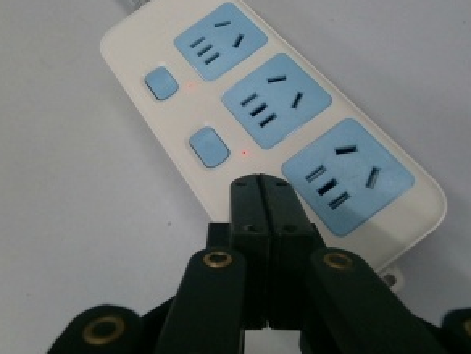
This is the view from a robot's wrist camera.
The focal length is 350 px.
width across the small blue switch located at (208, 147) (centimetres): 1.0
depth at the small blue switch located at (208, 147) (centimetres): 14.2
